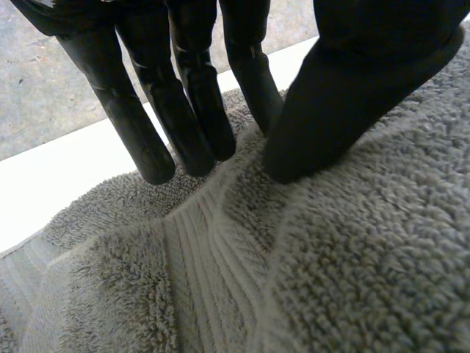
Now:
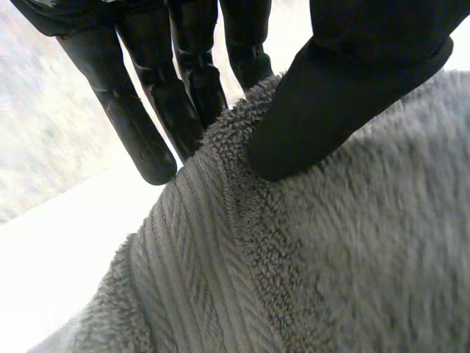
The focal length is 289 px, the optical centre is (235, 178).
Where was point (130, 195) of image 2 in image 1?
[102, 147]
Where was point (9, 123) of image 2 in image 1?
out of view
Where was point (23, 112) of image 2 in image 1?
out of view
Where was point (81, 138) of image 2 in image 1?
[55, 91]
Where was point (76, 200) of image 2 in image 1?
[47, 151]
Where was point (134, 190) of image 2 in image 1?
[107, 143]
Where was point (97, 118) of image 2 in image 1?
[73, 72]
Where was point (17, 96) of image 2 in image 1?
out of view
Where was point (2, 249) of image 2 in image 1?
out of view
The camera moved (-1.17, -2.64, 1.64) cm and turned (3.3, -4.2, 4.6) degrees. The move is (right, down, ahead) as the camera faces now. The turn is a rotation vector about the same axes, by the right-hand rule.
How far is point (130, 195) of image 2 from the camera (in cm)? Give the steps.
Same point in image 1: (102, 147)
Lens distortion: small
With the camera's turn undone = (102, 147) rotated by (-3.3, 4.2, -4.6) degrees = (126, 174)
Shift in y = 174 - 195 = -21 px
Pixels from centre = 174 - 178 = -4 px
Depth = (focal length * move down - pixels from centre * move ahead) / shift = (289 * (-2.64) - (-4) * 1.64) / (-21) = (-762.96 - (-6.56)) / (-21) = -756.4 / (-21) = 36.0 cm
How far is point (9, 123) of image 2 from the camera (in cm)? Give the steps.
Same point in image 1: out of view, so can't triangulate
Depth ~ 43.2 cm
